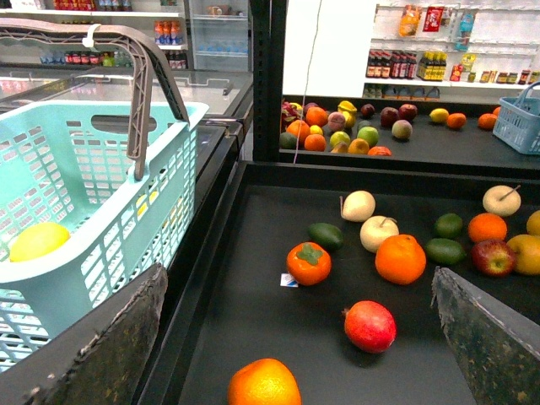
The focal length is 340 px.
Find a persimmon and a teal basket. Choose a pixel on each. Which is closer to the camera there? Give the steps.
Persimmon: pixel (308, 263), depth ≈ 63.8 cm
Teal basket: pixel (101, 168), depth ≈ 55.2 cm
Compare the depths: 55.2 < 63.8
Closer to the camera: teal basket
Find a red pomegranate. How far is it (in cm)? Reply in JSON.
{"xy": [369, 326], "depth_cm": 51.3}
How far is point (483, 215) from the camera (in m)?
0.804
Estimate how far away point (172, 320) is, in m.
0.489
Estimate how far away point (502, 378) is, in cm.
7.5
